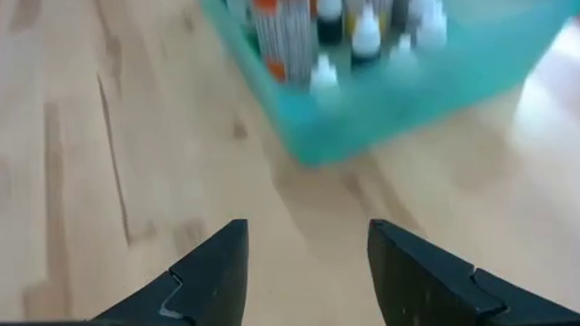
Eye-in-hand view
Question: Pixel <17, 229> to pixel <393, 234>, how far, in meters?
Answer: 0.228

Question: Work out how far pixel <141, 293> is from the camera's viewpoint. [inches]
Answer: 2.6

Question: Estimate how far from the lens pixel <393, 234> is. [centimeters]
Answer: 9.7

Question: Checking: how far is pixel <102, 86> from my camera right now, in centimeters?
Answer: 30.7

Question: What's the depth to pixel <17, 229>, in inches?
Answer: 8.9

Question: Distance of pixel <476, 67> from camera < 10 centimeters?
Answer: no

